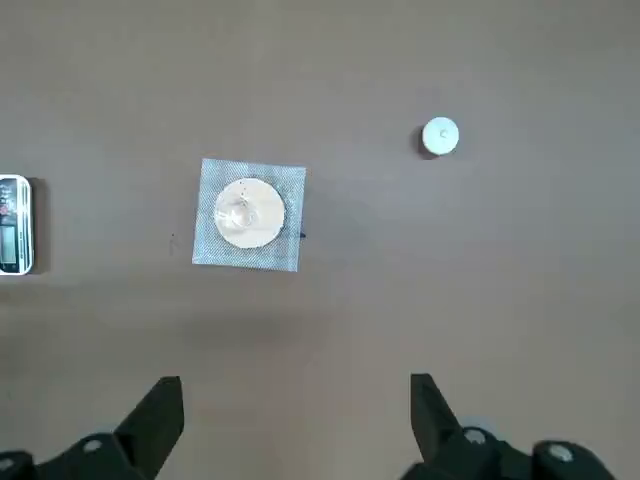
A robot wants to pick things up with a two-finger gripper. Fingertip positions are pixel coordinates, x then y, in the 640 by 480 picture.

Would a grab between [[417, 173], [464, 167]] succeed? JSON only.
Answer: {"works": false, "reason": "misses"}

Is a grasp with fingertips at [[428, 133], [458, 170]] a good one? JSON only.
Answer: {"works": false, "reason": "finger_hits_object"}

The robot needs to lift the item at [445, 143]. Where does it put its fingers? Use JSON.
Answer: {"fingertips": [[421, 120], [449, 159]]}

